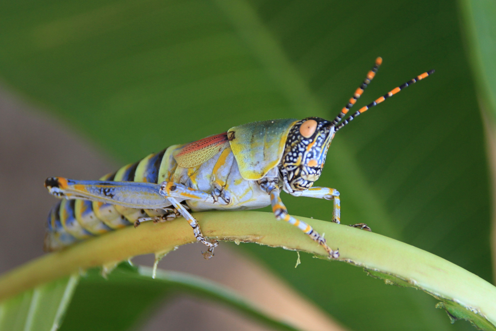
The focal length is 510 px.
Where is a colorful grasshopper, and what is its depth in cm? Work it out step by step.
Position in the image: (208, 179)
Opposite edges: (47, 224), (431, 72)
Size in the image = sqrt((431 - 47)**2 + (224 - 72)**2) = 413 px
Actual size ~ 4.5 cm
Depth = focal length * actual size / size in the image = 510 * 4.5 / 413 = 5.6 cm
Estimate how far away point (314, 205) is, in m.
0.071
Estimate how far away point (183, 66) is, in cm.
6.6
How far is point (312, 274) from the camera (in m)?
0.071
